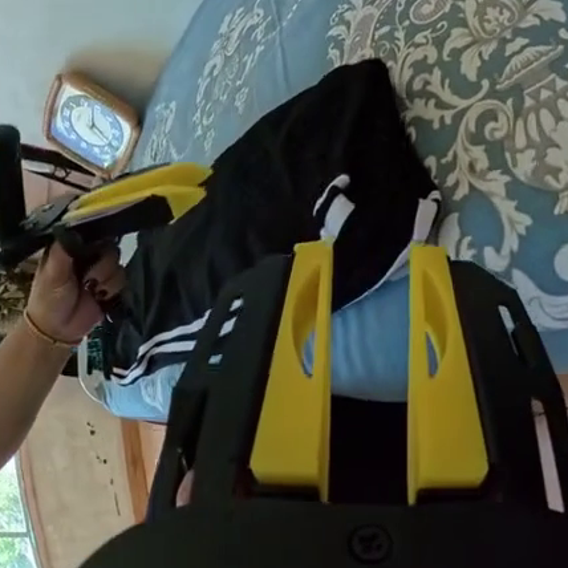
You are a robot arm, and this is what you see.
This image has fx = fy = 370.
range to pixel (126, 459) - 332 centimetres
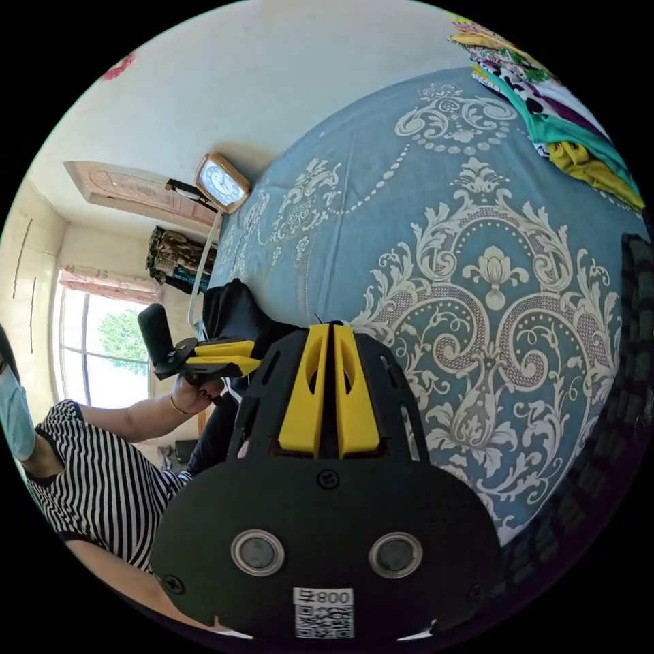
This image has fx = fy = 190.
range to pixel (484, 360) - 15 centimetres
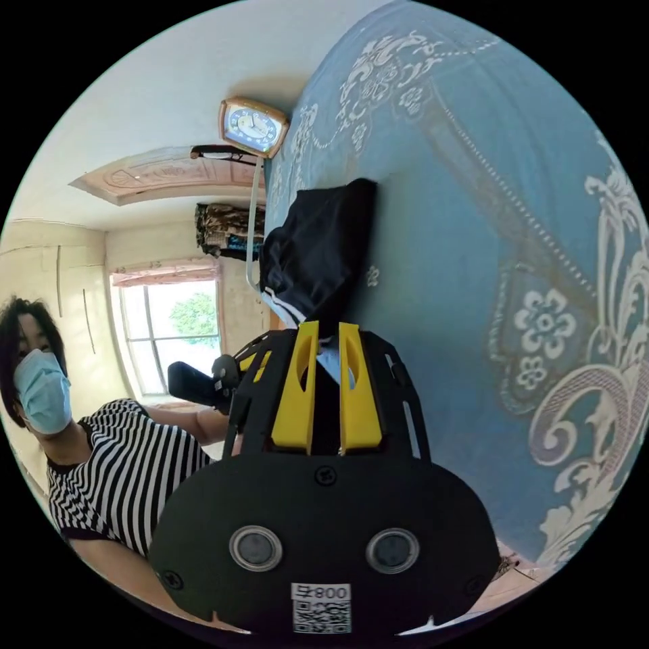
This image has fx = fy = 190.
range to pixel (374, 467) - 5 centimetres
